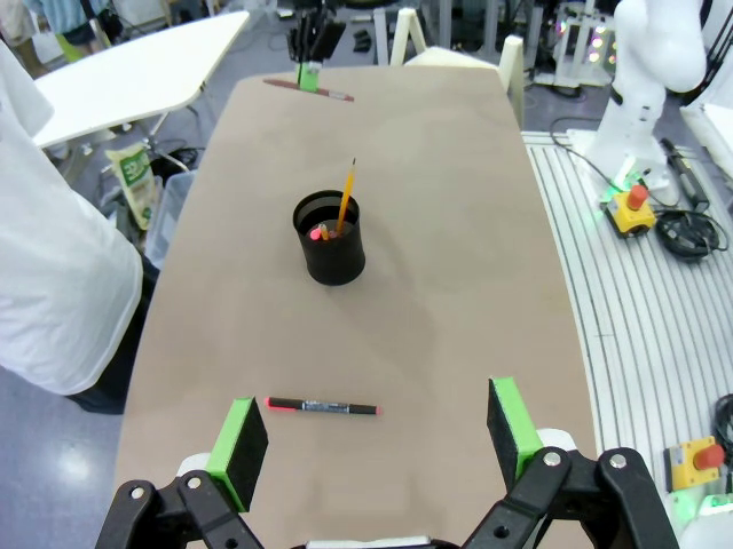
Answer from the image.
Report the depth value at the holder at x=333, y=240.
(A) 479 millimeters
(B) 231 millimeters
A
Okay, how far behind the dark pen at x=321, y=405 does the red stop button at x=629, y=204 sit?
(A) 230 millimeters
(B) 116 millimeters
A
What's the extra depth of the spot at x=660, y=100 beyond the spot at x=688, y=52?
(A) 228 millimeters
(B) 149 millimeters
B
